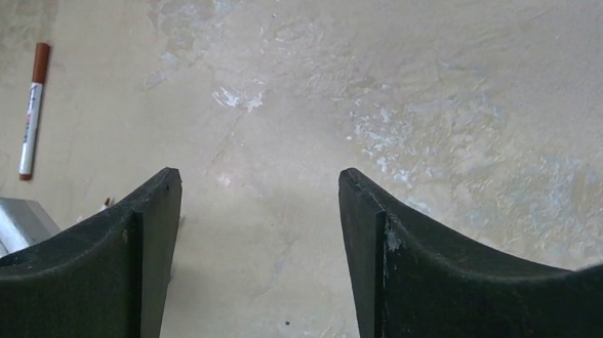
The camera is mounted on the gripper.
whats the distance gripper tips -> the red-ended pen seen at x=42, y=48 387 mm away.
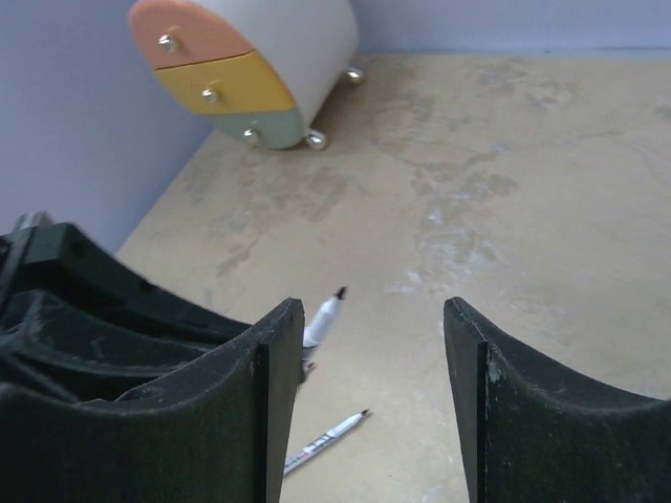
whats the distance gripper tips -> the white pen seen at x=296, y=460 322 mm away.
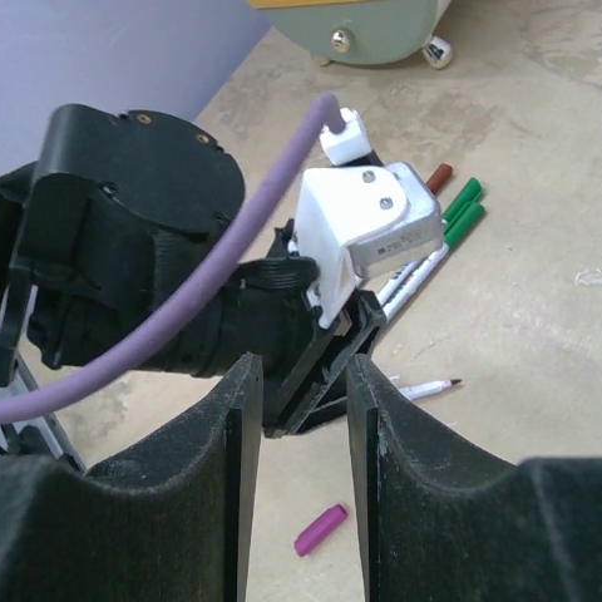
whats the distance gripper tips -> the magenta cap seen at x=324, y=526 253 mm away.
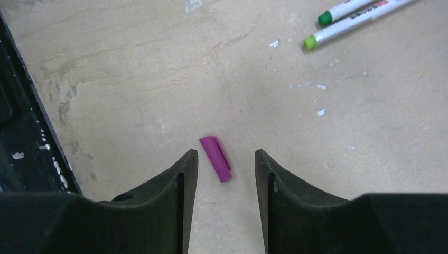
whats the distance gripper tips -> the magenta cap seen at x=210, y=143 46 mm away.
